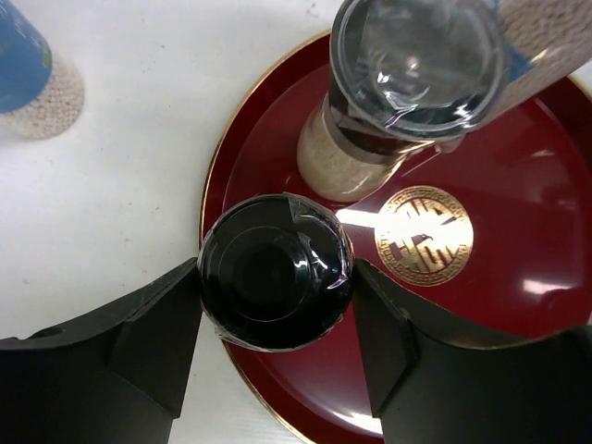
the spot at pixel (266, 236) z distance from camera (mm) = 122
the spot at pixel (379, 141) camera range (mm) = 132
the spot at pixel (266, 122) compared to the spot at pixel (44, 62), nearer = spot at pixel (44, 62)
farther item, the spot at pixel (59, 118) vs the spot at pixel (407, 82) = spot at pixel (59, 118)
